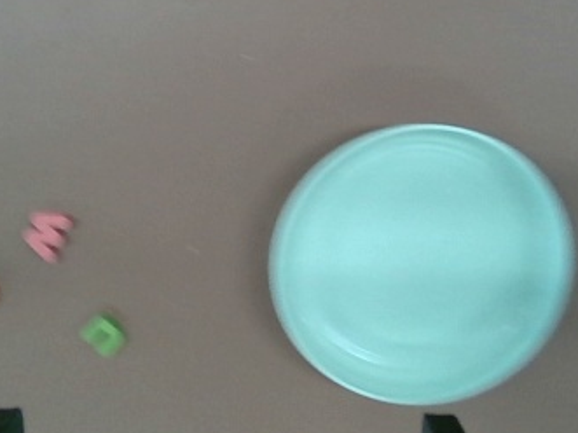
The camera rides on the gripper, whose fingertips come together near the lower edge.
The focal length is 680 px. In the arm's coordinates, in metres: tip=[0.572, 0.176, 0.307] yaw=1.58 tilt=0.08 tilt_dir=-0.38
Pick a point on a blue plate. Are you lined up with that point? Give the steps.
Blue plate: at (421, 257)
Going straight down, the gripper lands at: (266, 185)
Gap right in the image ~ 0.108 m
Gap up in the image ~ -0.051 m
Image right, in the arm's axes = (cos(yaw), sin(yaw)) = (cos(1.58), sin(1.58)) = (-0.009, 1.000)
Image up, in the arm's axes = (-sin(yaw), cos(yaw)) = (-1.000, -0.009)
Move = gap right * image right + gap up * image up = 0.108 * (-0.009, 1.000) + (-0.051) * (-1.000, -0.009) = (0.050, 0.108) m
Goal = tip + move = (0.572, 0.176) + (0.050, 0.108) = (0.622, 0.284) m
Length of the move = sqrt(0.050**2 + 0.108**2) = 0.119 m
Lined up (within 0.02 m)? 0.119 >= 0.02, so no
